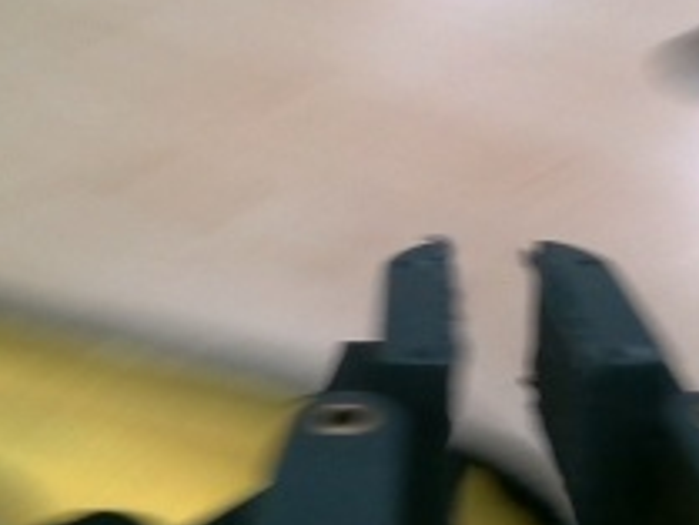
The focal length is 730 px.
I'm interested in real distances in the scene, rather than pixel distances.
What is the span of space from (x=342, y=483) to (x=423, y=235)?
0.580 feet

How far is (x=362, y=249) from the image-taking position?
0.774ft

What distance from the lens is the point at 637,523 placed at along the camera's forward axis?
0.076 metres

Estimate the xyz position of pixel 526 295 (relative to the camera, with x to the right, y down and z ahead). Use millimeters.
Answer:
(54, 10, 215)

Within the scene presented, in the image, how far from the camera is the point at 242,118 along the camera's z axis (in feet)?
0.926

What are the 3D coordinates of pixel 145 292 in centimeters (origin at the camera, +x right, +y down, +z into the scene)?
(-6.3, 0.9, 23.8)

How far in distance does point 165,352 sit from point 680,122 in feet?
0.629

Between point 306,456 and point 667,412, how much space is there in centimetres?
3.6

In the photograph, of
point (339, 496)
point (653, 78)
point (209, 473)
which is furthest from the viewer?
point (653, 78)

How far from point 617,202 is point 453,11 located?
123 millimetres

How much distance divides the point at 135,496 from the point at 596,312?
149mm

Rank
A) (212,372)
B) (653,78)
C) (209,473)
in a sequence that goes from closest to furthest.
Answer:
(209,473), (212,372), (653,78)

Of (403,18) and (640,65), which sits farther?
(403,18)

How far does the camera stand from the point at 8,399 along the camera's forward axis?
0.218 m

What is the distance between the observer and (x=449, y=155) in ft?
0.838

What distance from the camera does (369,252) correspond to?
0.769 ft

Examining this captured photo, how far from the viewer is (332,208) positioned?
248 mm

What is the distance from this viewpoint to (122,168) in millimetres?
274

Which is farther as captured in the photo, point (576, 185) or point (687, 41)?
point (687, 41)

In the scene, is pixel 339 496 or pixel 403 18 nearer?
pixel 339 496

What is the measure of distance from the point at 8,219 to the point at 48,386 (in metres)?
0.076

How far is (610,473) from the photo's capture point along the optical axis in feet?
0.248

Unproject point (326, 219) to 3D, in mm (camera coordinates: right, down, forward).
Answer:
(-7, -15, 246)
